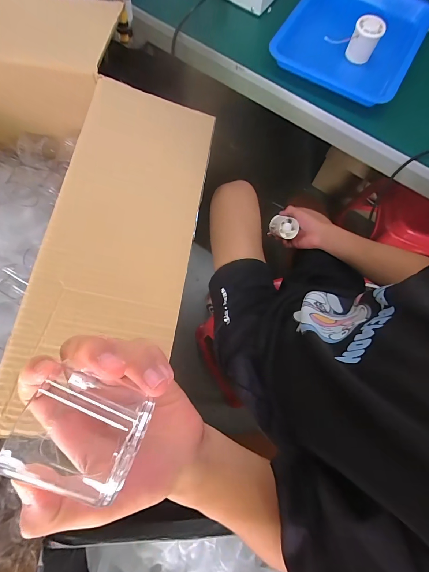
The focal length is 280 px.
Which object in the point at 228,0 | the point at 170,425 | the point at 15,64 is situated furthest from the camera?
the point at 228,0

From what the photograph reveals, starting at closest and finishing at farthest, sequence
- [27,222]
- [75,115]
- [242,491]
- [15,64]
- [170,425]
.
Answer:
[170,425], [242,491], [15,64], [75,115], [27,222]

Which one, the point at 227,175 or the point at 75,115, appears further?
the point at 227,175

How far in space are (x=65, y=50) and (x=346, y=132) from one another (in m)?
0.572

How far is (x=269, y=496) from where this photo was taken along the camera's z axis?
0.890ft

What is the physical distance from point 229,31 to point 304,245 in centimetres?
55.2

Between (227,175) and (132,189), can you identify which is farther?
(227,175)

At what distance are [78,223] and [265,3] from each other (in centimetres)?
61.7

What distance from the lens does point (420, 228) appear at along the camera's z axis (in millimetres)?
804

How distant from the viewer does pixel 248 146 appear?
1.065 metres

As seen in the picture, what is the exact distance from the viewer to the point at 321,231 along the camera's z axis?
0.638 m

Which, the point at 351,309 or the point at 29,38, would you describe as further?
the point at 29,38

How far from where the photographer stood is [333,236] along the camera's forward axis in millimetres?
627

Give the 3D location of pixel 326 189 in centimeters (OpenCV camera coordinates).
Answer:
(49.2, -42.3, 124.2)

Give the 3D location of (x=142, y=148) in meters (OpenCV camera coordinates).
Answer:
(-0.131, -0.250, 0.517)

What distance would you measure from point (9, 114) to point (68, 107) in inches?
5.05

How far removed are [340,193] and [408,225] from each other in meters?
0.477

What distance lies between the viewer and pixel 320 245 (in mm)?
657

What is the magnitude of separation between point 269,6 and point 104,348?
816 millimetres

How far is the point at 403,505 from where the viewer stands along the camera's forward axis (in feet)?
0.487

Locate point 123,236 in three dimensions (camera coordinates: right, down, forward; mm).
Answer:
(-203, -112, 635)

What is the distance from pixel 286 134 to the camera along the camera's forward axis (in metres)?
1.067

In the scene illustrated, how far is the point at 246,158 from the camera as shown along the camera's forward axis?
113.6 centimetres
